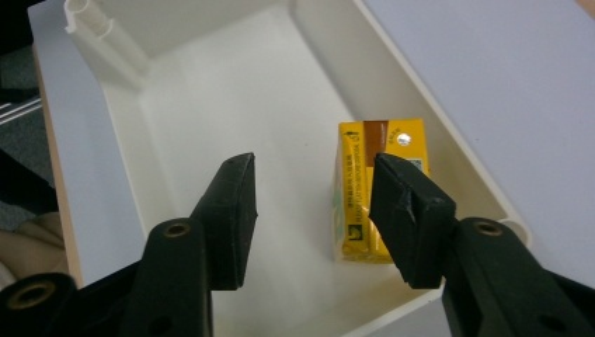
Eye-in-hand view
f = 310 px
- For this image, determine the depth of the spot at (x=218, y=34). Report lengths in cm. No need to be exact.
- 30 cm
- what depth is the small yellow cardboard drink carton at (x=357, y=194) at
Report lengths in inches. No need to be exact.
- 5 in
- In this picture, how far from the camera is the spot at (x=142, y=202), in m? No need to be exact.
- 0.23 m
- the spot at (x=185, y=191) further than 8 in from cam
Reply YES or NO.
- YES
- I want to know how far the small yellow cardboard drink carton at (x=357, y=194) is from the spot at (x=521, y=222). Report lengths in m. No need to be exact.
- 0.09 m
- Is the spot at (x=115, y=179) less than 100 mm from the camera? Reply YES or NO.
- NO
